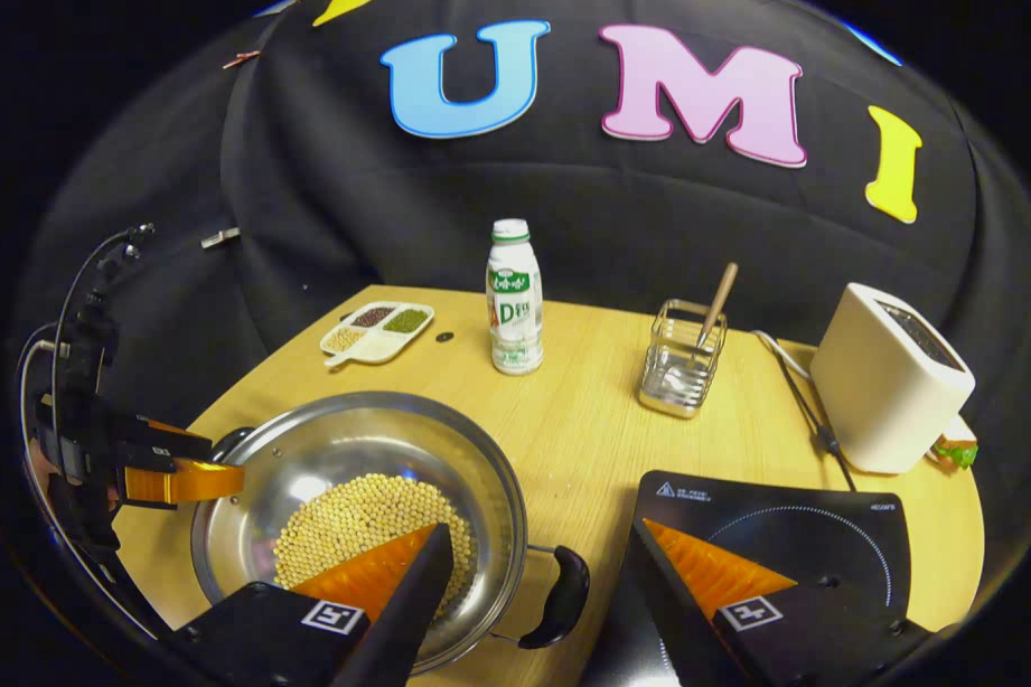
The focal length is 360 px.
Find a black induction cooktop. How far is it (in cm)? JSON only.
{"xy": [785, 538], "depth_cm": 20.0}
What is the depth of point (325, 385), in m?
0.440
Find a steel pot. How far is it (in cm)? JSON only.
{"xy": [326, 444], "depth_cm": 29.2}
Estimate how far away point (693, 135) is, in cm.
45.3
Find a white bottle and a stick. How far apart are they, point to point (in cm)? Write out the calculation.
White bottle: pixel (514, 298), depth ≈ 39.1 cm
Stick: pixel (718, 302), depth ≈ 38.8 cm
Offset in the image plane ≈ 24.2 cm
Depth offset = 39.1 - 38.8 = 0.3 cm
Straight-line distance = √(offset in the image plane² + depth offset²) = √(24.2² + 0.3²) = 24.2 cm
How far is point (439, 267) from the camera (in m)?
0.704
